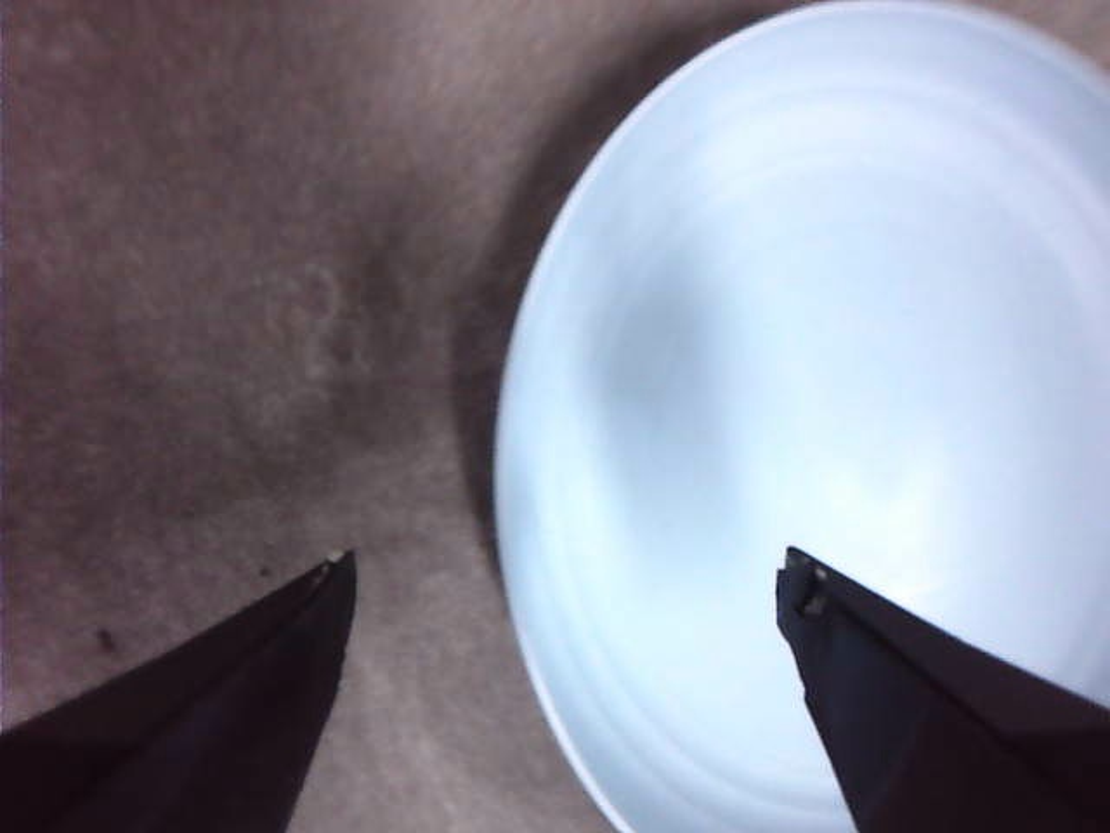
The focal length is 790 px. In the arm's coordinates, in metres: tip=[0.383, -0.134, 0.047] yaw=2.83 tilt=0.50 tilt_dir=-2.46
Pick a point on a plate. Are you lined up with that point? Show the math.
Plate: pixel (816, 311)
Spot straight below the gripper: (529, 557)
Error right in the image ≈ 0.066 m
Error up in the image ≈ 0.053 m
Image right, in the arm's axes = (cos(yaw), sin(yaw)) = (cos(2.83), sin(2.83)) = (-0.952, 0.307)
Image up, in the arm's axes = (-sin(yaw), cos(yaw)) = (-0.307, -0.952)
Move = error right × image right + error up × image up = 0.066 × (-0.952, 0.307) + 0.053 × (-0.307, -0.952) = (-0.079, -0.030) m
New position = tip + move = (0.383, -0.134) + (-0.079, -0.030) = (0.304, -0.164) m
Length of the move = √((-0.079)² + (-0.030)²) = 0.085 m
Lined up (within 0.02 m)? 0.085 ≥ 0.02, so no
